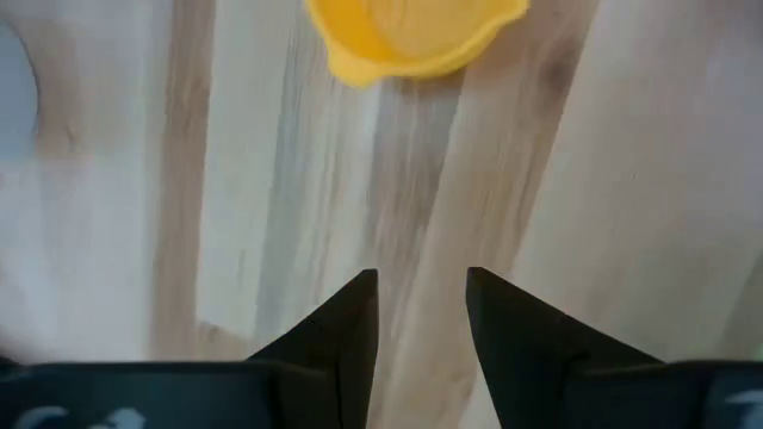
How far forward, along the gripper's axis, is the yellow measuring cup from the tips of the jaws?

approx. 3.6 in

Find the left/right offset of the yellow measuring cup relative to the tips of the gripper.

left: 0.3 in

